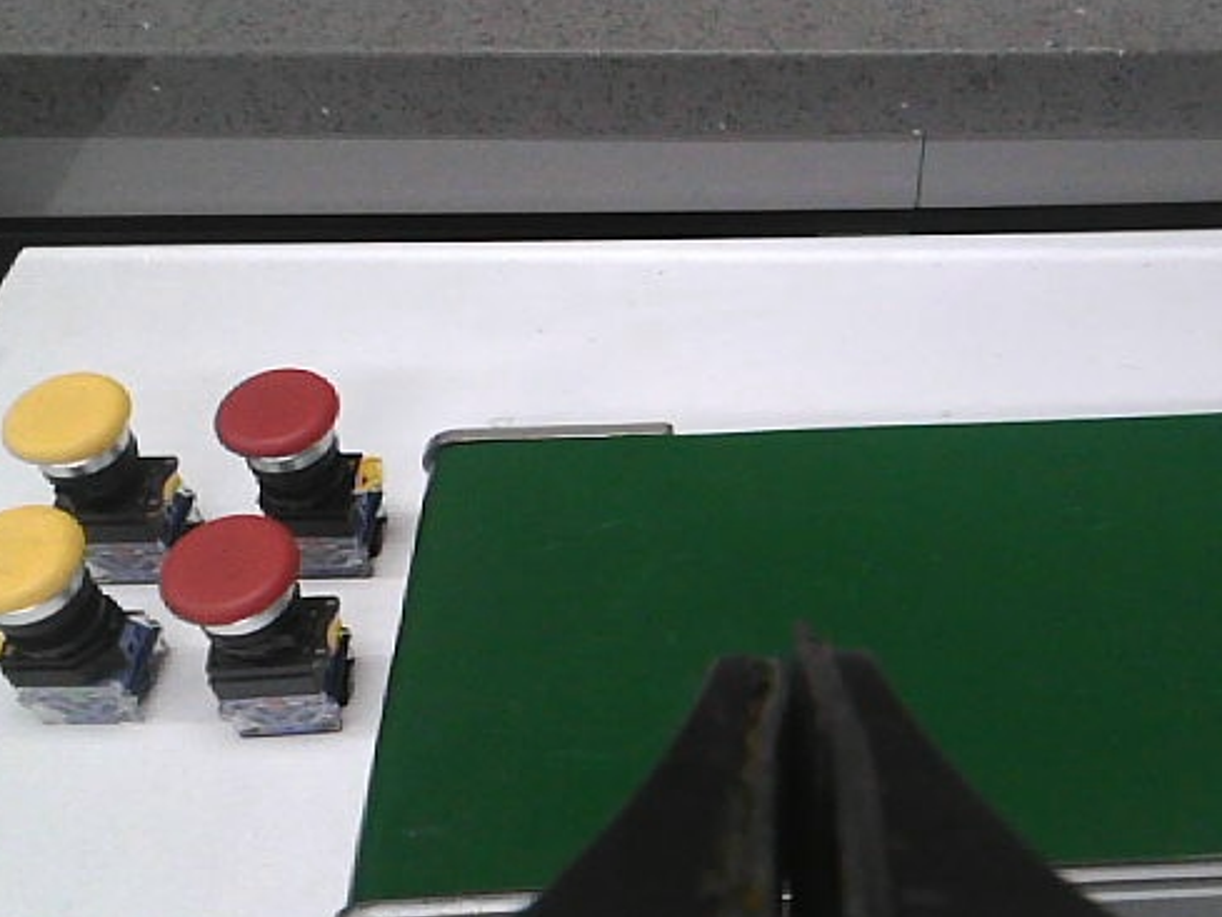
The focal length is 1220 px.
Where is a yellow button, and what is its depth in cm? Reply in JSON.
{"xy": [68, 421], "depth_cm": 39.2}
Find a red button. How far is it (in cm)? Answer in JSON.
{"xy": [278, 411], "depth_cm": 39.6}
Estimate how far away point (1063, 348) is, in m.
0.53
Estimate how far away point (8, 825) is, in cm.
37.8
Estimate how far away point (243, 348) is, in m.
0.52
